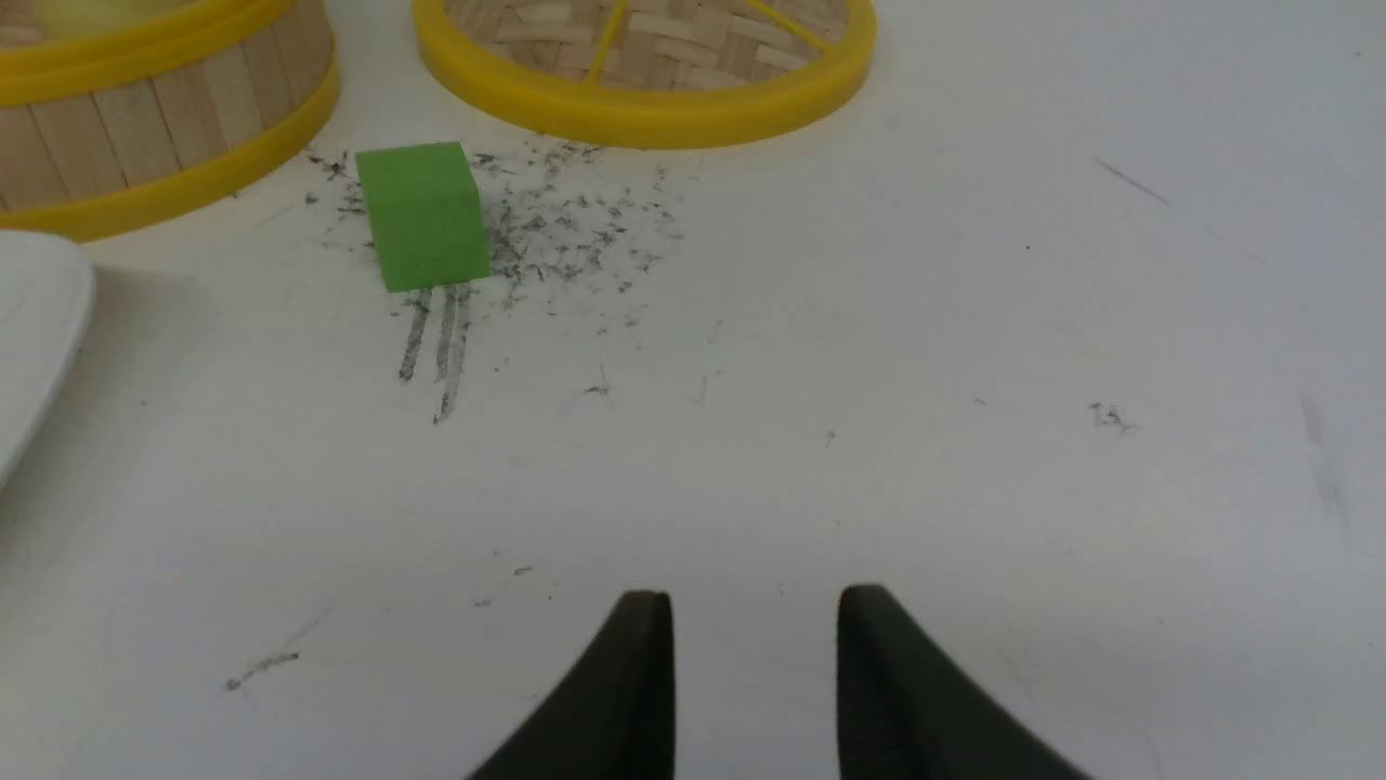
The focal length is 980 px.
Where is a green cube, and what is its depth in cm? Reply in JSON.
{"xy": [422, 215], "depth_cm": 31.7}
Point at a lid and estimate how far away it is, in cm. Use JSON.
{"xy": [650, 65], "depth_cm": 43.4}
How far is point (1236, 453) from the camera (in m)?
0.296
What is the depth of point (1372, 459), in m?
0.297
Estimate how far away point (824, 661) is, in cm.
23.7
